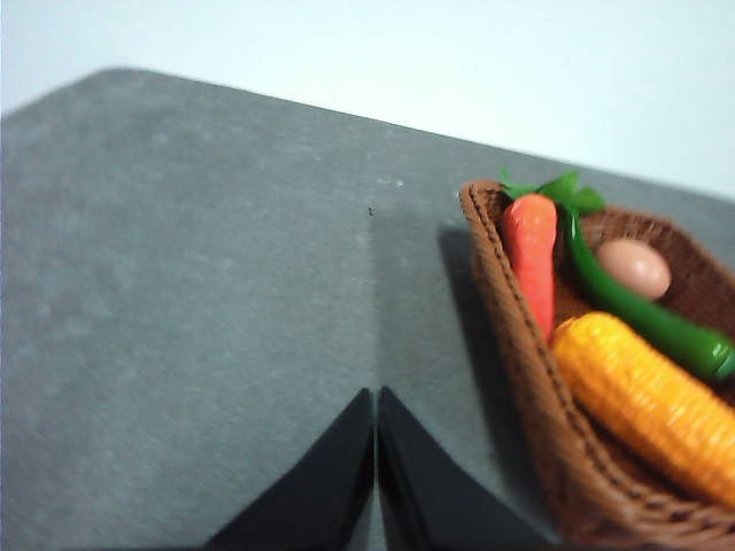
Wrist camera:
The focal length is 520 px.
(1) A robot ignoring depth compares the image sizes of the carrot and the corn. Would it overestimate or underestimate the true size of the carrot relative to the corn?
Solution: underestimate
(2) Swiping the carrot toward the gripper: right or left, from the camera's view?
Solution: left
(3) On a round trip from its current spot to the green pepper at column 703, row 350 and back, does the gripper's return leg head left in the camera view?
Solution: yes
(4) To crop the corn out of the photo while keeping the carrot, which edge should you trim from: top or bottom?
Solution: bottom
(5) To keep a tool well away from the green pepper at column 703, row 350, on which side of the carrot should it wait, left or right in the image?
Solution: left
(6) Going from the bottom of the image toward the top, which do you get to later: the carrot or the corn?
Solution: the carrot
